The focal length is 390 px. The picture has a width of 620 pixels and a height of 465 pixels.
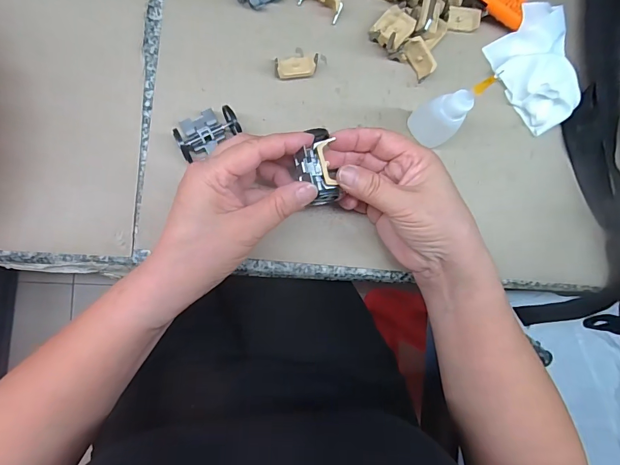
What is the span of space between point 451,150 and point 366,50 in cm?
11.3

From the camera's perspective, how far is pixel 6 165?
0.271 meters

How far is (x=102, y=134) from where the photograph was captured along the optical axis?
0.287 m

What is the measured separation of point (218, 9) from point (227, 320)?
0.302m

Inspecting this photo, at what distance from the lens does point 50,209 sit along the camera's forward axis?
0.917 feet

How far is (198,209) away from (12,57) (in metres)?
0.196

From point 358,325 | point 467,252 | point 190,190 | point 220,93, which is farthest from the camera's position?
point 358,325

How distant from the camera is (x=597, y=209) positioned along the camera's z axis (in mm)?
359

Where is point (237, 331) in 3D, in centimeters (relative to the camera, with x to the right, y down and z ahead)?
(-8.0, 10.9, 41.8)

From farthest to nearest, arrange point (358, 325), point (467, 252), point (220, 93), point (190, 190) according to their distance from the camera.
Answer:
point (358, 325)
point (220, 93)
point (467, 252)
point (190, 190)

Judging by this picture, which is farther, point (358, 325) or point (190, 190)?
point (358, 325)

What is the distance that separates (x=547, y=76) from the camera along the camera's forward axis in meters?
0.338

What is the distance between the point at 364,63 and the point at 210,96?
134 mm

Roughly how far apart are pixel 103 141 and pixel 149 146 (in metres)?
0.034

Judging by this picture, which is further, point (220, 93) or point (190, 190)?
point (220, 93)

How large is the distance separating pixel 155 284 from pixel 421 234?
17.6cm

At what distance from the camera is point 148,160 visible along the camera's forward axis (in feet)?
0.976

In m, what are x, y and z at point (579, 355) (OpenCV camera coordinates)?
(0.435, 0.200, 0.655)

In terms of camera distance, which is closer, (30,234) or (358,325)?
(30,234)

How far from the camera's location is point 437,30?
335mm

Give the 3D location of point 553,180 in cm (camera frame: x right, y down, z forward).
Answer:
(21.7, -4.6, 35.9)

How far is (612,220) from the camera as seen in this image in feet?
1.165

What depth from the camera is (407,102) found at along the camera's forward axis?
1.100ft
